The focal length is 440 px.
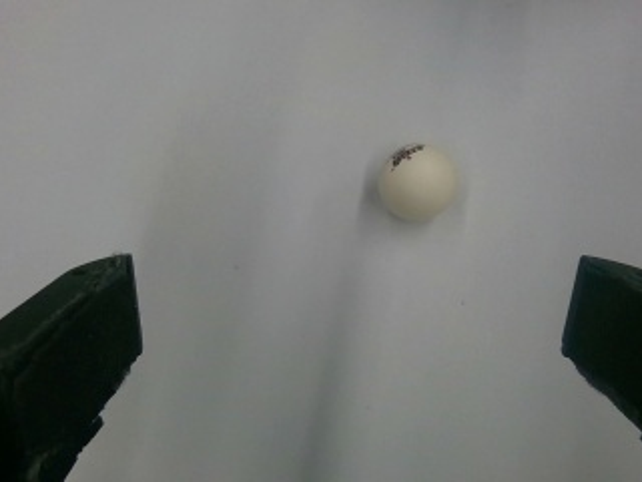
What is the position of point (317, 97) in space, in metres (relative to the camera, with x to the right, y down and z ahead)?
(-0.002, -0.090, 0.273)

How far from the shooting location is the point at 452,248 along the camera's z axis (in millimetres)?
240

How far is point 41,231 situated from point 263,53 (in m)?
0.19

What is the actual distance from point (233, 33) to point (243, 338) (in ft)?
0.66

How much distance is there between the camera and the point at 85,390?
2.65 inches

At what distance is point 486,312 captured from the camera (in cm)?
23.0

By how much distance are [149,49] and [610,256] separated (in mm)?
313

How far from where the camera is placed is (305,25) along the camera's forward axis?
287 mm

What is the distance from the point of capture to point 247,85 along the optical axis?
28.2cm

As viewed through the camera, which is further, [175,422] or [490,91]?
[490,91]

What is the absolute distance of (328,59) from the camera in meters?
0.28

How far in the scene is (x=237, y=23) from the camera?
295 mm

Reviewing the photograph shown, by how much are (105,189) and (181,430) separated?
15.6 cm

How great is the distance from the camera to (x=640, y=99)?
246mm

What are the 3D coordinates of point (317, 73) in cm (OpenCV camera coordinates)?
(-0.2, -10.7, 27.7)

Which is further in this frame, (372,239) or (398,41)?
(398,41)

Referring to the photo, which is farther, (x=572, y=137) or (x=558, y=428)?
(x=572, y=137)

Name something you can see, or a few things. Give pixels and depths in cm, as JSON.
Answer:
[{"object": "ball", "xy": [416, 183], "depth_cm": 21.3}]
